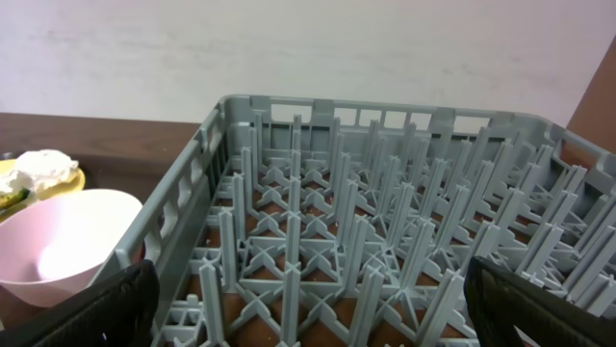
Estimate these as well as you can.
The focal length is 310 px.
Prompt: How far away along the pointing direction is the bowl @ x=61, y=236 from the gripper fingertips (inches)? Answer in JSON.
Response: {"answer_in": 6.9}

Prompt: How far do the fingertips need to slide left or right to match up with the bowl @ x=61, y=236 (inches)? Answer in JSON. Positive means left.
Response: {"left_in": 9.5}

